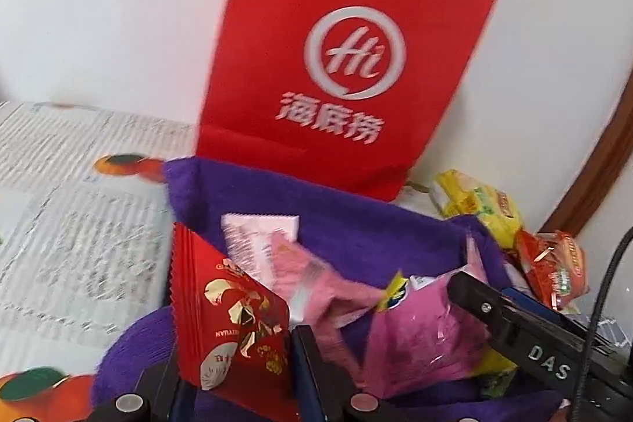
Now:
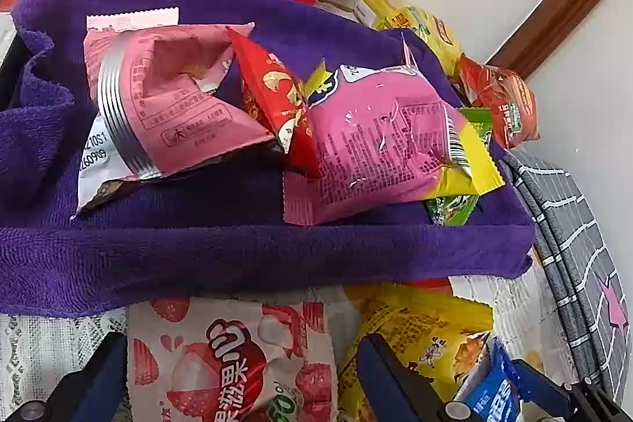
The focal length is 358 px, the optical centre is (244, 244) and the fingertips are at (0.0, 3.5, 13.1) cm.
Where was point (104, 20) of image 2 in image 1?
[237, 219]
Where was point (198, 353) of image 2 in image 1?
out of view
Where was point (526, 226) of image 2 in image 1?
[555, 390]
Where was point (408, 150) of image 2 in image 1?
[457, 340]
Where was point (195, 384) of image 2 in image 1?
out of view
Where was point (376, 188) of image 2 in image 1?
[433, 370]
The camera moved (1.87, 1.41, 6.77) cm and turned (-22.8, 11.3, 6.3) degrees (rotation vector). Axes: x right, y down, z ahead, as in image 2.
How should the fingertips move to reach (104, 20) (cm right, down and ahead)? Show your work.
Match in image 1: (237, 219)
Lens distortion: too large to triangulate
Estimated depth ≈ 16.5 cm
Right of the camera ≈ -8.1 cm
Down from the camera ≈ -12.9 cm
Offset = (right, down, depth) - fingertips = (-8.1, -12.9, 16.5) - (0.0, 3.5, 13.1) = (-8.1, -16.4, 3.4) cm
Between the fingers? no
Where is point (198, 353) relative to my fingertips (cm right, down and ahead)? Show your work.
Match in image 1: out of view, so can't triangulate
Estimated depth ≈ 11.8 cm
Right of the camera ≈ -1.6 cm
Down from the camera ≈ 3.8 cm
Offset = (right, down, depth) - fingertips = (-1.6, 3.8, 11.8) - (0.0, 3.5, 13.1) = (-1.6, 0.3, -1.3) cm
Between the fingers? yes
